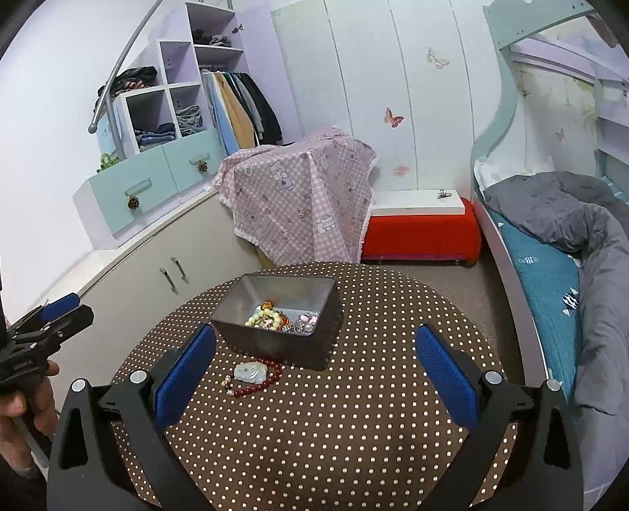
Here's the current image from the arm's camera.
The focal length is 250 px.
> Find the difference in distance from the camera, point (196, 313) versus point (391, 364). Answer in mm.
155 millimetres
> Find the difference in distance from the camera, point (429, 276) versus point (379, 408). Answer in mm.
1149 millimetres
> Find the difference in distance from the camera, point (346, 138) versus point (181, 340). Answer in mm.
908 millimetres
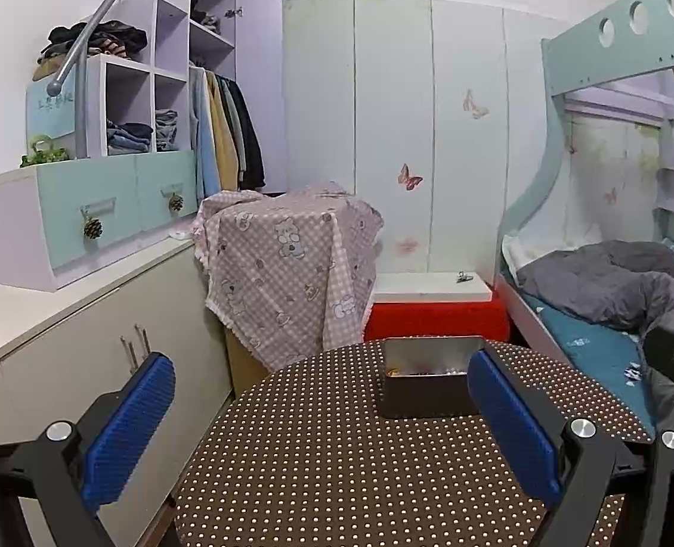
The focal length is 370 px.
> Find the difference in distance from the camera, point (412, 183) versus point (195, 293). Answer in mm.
636 millimetres
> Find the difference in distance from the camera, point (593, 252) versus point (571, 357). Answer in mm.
449 millimetres
